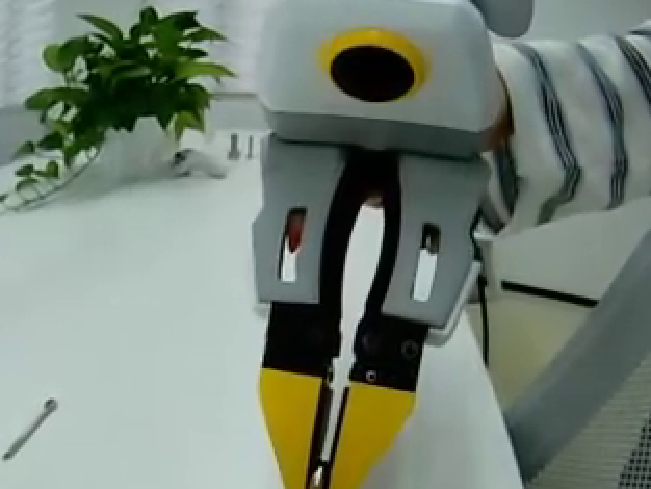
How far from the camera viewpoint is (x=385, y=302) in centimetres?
13.9

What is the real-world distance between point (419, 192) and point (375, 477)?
14.2 cm

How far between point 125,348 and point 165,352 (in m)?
0.030

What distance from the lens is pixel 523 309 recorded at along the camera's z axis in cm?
223.0

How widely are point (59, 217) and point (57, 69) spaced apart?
39.9 centimetres

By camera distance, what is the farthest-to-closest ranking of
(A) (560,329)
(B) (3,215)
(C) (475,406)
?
(A) (560,329)
(B) (3,215)
(C) (475,406)

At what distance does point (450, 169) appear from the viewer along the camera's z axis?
151 millimetres

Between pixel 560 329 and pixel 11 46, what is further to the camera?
pixel 11 46

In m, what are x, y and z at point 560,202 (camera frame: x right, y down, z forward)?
(0.127, -0.028, 0.216)

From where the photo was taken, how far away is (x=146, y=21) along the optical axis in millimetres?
771

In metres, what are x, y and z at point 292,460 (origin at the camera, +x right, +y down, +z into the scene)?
(-0.010, 0.068, 0.127)

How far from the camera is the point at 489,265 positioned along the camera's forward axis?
1.216m

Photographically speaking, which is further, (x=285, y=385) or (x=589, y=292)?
(x=589, y=292)

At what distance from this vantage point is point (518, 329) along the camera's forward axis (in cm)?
200.6

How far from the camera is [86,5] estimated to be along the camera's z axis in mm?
2318

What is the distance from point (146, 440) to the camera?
20.4cm

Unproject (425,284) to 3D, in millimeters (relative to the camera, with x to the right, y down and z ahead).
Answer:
(33, 12, 141)

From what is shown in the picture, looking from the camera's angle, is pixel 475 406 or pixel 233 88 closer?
pixel 475 406

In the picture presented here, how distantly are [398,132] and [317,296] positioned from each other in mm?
59

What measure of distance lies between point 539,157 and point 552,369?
13.1cm

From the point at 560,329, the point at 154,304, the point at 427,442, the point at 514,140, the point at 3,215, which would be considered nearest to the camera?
the point at 514,140

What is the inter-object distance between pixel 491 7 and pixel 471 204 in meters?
0.068

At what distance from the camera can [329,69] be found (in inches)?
4.49
